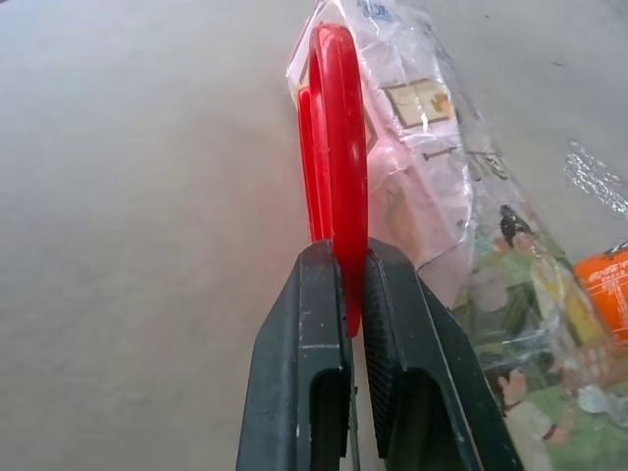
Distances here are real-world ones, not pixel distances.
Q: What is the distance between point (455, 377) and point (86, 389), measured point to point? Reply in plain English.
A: Estimated: 0.099 meters.
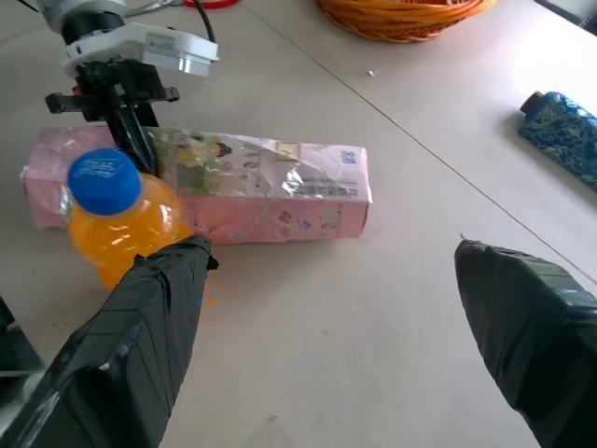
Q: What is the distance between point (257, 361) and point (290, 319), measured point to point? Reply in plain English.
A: Estimated: 0.040 meters.
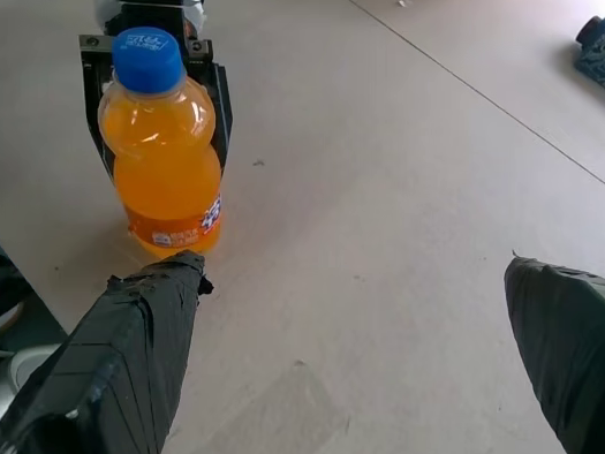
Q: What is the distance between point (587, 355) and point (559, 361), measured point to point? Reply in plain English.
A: Estimated: 0.008 meters.
